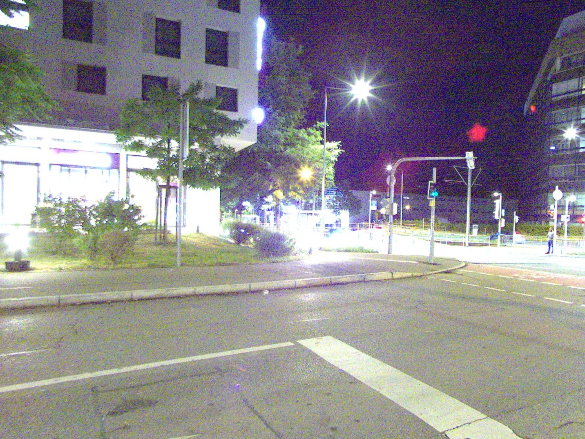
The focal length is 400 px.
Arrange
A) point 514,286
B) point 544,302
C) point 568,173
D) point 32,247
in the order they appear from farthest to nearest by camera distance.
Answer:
point 568,173
point 32,247
point 514,286
point 544,302

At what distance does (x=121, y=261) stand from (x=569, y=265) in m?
15.3

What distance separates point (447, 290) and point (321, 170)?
815 inches

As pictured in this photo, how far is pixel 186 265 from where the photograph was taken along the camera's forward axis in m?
9.45

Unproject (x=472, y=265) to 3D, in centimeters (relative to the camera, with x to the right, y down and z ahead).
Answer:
(615, 151, 1358)

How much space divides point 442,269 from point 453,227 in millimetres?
61326

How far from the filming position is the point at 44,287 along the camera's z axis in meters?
6.71

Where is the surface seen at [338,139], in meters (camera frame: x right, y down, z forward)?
(3.79, -6.26, 32.72)

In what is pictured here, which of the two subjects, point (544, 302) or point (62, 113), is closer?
point (544, 302)

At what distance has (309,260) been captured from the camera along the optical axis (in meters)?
11.0

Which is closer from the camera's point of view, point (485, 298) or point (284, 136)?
point (485, 298)

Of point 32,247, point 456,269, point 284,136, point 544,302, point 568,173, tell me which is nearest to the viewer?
point 544,302

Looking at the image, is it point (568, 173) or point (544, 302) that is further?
point (568, 173)

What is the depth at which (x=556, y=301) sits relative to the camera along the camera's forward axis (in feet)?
24.5

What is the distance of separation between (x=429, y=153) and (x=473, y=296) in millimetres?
16989

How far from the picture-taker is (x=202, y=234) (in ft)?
55.6

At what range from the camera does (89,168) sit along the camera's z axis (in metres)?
19.5

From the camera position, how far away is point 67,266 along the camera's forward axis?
845 centimetres

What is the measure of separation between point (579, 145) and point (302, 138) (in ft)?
147

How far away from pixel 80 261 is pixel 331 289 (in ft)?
18.3

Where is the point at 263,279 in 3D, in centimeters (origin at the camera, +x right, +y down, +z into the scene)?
(-59, 119, 832)

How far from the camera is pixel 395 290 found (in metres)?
8.26

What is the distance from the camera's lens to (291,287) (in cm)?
821
